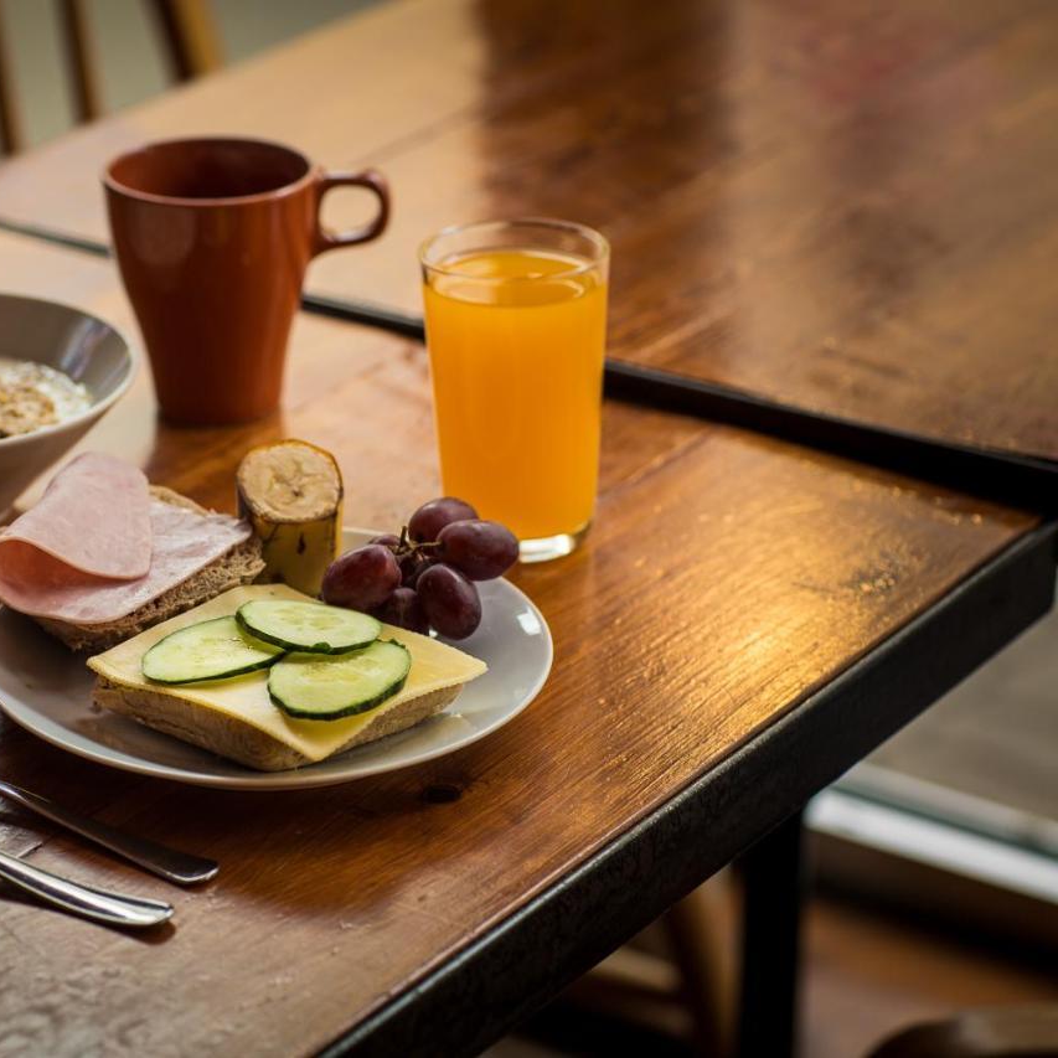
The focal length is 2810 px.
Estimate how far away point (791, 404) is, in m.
1.18
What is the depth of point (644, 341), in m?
1.27
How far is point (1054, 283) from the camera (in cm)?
129.3
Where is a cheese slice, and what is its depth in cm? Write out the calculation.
Pixel: (257, 690)
Endpoints: (88, 661), (483, 674)
Size in the image = sqrt((483 - 88)**2 + (674 - 661)**2) = 395 px
True size ~ 13.0 cm
Distance from the camera = focal length * true size / size in the image = 2810 * 13.0 / 395 = 92.5 cm
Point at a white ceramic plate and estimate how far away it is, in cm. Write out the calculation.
Pixel: (139, 748)
Endpoints: (6, 711), (540, 691)
Size in the image = sqrt((540 - 6)**2 + (711 - 691)**2) = 534 px
True size ~ 18.2 cm
Distance from the camera = focal length * true size / size in the image = 2810 * 18.2 / 534 = 95.8 cm
